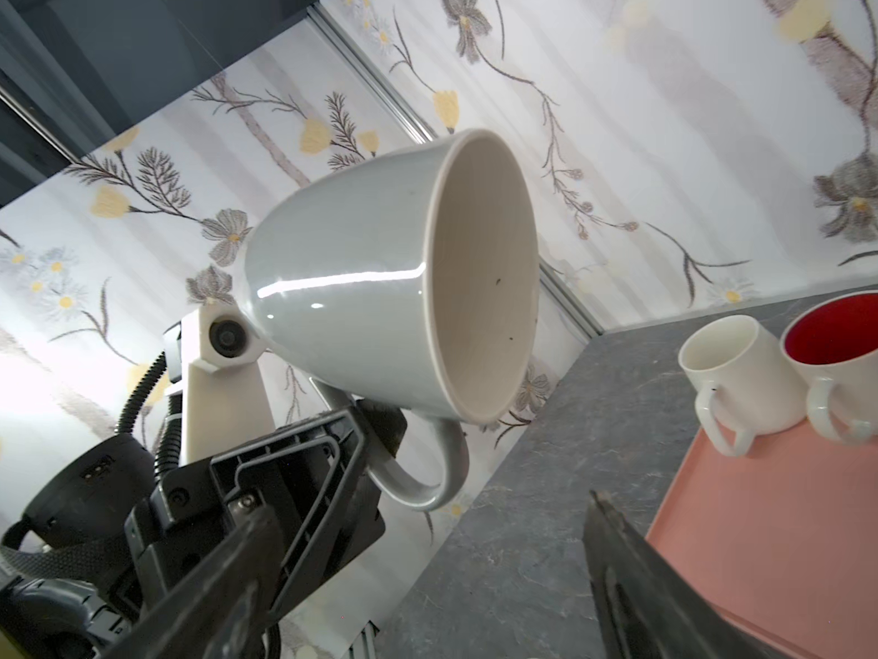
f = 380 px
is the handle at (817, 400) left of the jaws No
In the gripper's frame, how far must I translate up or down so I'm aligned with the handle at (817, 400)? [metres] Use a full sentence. The up/down offset of the handle at (817, 400) from the tool axis, in the gripper frame, is 0.106 m down.
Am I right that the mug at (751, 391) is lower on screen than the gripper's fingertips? No.
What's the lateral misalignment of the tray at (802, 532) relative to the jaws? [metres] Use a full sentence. The lateral move that lines the hand up with the tray at (802, 532) is 0.300 m right.
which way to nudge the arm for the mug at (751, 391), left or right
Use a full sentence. Aligning the TCP with the mug at (751, 391) requires a shift to the right.
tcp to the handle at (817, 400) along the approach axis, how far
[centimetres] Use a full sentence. The handle at (817, 400) lies ahead of the gripper tips, along the gripper axis, by 17.3 cm.
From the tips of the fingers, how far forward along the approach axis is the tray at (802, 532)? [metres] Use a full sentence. The gripper's remaining advance to be level with the tray at (802, 532) is 0.129 m.
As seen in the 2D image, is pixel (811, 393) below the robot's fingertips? No.
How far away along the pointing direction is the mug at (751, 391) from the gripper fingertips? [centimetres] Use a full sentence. Looking down the gripper's axis, the fingertips are behind the mug at (751, 391) by 22.7 cm.
